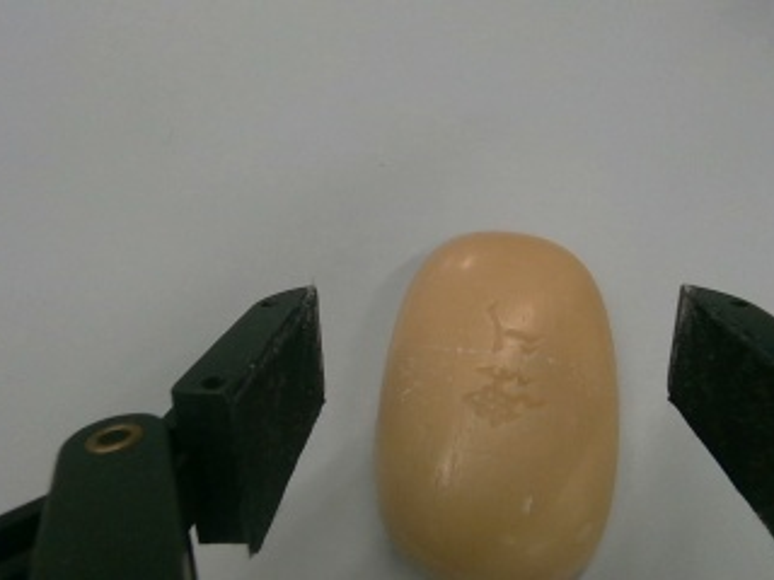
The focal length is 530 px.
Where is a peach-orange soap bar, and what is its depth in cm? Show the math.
Pixel: (499, 402)
Edge pixels: (380, 406), (615, 406)
Apparent size = 615 - 380 = 235 px
Real size ≈ 5.6 cm
Distance from the camera = focal length · real size / apparent size = 530 · 5.6 / 235 = 12.6 cm
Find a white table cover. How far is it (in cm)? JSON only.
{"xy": [175, 146], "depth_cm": 19.3}
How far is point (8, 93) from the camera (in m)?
0.207
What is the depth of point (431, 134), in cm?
19.8
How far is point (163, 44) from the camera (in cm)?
22.4
